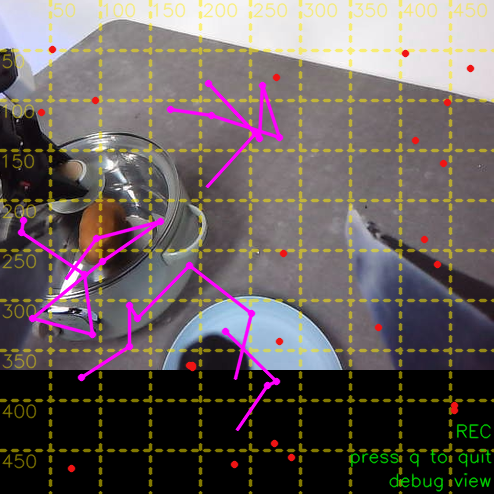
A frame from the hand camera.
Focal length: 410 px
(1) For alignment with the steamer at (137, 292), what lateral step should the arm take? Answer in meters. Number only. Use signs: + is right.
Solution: -0.077
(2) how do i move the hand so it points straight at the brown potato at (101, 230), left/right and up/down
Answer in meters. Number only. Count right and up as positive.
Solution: [-0.129, -0.206]
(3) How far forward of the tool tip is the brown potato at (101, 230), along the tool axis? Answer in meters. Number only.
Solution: 0.321
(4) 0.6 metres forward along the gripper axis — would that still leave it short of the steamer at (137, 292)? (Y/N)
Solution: N
